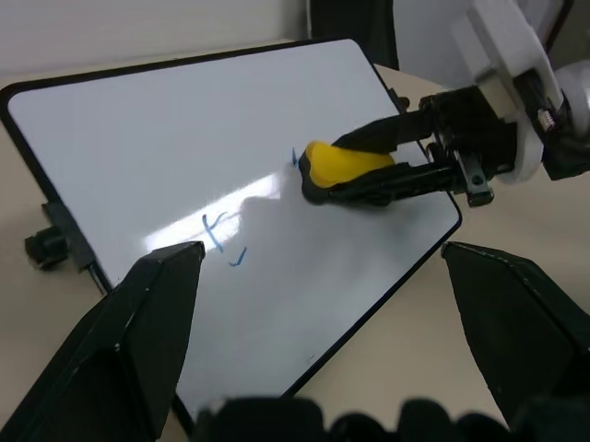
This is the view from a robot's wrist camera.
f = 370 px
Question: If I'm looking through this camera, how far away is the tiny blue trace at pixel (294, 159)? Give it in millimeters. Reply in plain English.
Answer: Measured from the camera, the tiny blue trace at pixel (294, 159) is 246 millimeters away.

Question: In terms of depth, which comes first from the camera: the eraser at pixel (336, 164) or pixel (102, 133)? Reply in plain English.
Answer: The eraser at pixel (336, 164) and pixel (102, 133) differ in depth, and the closer of them is pixel (102, 133).

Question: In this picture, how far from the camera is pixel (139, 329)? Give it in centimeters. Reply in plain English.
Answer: The estimated depth of pixel (139, 329) from the camera is 6.4 centimeters.

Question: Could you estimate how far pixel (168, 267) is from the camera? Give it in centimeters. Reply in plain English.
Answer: The camera is separated from pixel (168, 267) by 7.8 centimeters.

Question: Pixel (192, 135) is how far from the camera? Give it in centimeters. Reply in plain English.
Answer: In camera coordinates, pixel (192, 135) has a depth of 21.0 centimeters.

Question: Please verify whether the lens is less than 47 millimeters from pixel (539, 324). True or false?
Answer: false

